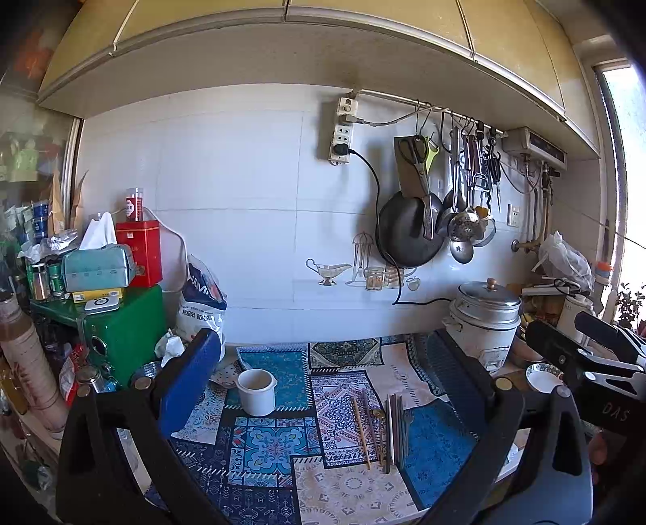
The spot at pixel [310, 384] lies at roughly 63.9 cm from the camera.
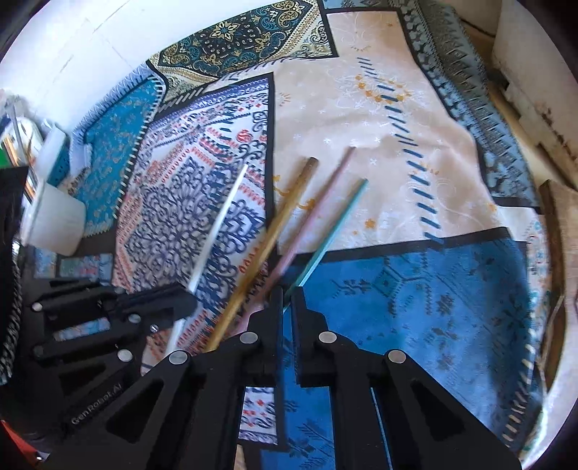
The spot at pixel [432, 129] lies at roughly 13.1 cm from the camera.
